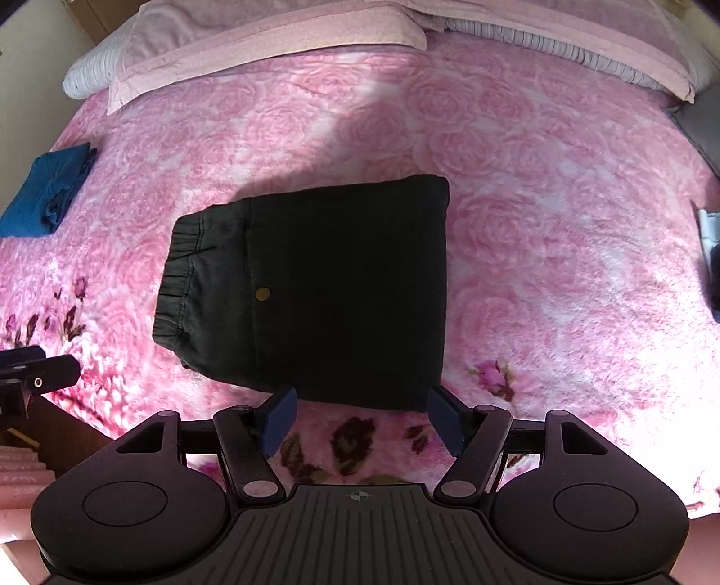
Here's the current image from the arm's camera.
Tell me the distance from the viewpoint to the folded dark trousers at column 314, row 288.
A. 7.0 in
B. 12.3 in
B.
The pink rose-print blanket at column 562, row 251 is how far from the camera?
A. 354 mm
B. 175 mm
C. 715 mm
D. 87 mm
A.
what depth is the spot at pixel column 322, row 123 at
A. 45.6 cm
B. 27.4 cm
A.
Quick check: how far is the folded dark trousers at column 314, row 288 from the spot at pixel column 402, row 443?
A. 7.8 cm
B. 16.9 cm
B.
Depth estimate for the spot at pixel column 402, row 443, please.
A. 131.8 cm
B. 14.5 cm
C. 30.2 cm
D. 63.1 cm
C.
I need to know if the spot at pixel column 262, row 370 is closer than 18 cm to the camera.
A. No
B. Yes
A.
